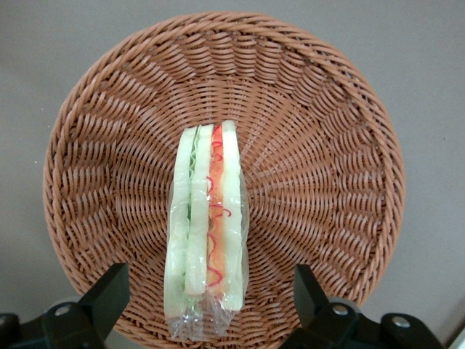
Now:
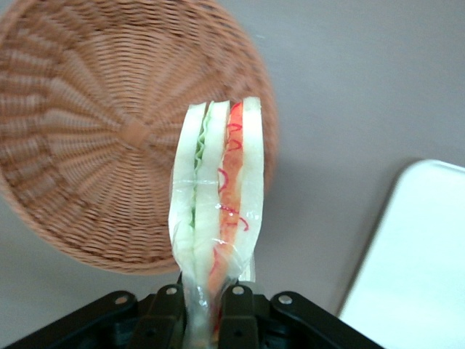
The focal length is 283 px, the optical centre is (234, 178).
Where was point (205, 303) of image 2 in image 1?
moved
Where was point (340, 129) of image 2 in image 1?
[432, 244]
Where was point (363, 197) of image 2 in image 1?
[436, 320]
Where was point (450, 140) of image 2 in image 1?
out of view
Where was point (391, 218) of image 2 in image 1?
out of view
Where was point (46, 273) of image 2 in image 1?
hidden
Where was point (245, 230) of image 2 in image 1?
moved
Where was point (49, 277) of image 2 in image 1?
hidden
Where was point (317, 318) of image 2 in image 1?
on the gripper
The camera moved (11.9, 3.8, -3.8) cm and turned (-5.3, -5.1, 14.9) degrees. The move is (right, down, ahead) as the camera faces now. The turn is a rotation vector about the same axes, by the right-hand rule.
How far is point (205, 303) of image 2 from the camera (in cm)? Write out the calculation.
Match in image 1: it moved, so can't triangulate
Depth by eye ~ 11.7 cm
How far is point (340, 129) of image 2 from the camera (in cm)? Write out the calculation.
Match in image 1: (432, 244)
Lens distortion: small
With the camera's turn undone = (432, 244) rotated by (5.3, 5.1, -14.9) degrees = (478, 161)
Shift in x = 478 - 340 = 138 px
Pixels from centre = 478 - 234 = 244 px
Depth = (focal length * move right - pixels from centre * move ahead) / shift = (283 * 11.9 - 244 * (-3.8)) / 138 = (3367.7 - (-927.2)) / 138 = 4294.9 / 138 = 31.1 cm
